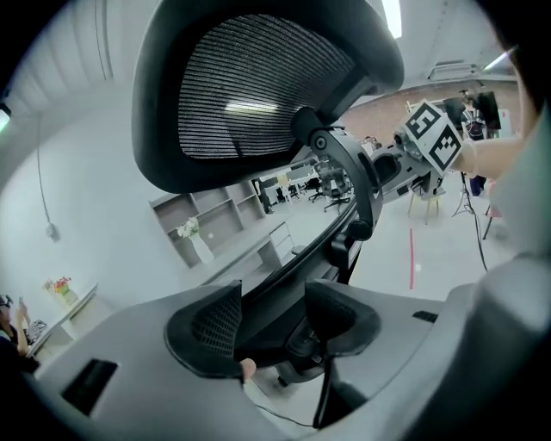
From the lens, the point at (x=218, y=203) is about 1122 millimeters away.
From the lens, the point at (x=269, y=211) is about 4153 millimeters away.
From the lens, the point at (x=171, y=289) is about 870 millimeters away.
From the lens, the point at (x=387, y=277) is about 1004 millimeters away.
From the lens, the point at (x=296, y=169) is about 3263 millimeters away.
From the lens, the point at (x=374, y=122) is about 3327 millimeters away.
